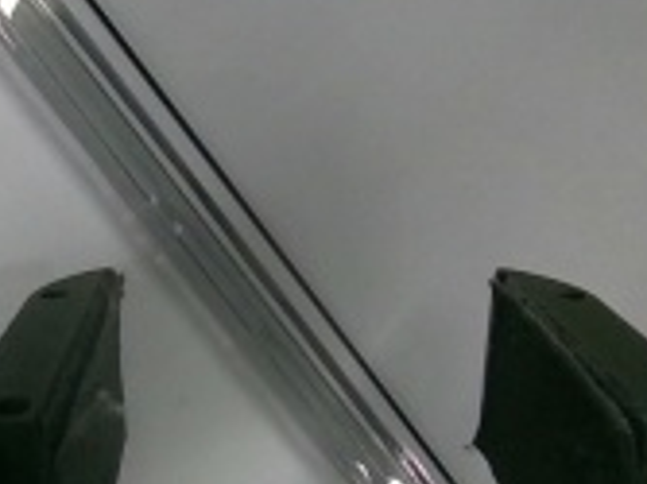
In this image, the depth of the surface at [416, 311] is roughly 13.3 centimetres.
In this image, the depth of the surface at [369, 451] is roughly 12.4 centimetres.
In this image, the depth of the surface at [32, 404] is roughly 6.4 centimetres.
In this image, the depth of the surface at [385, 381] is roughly 12.8 centimetres.
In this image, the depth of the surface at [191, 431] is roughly 11.0 centimetres.
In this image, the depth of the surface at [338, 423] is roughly 12.2 centimetres.
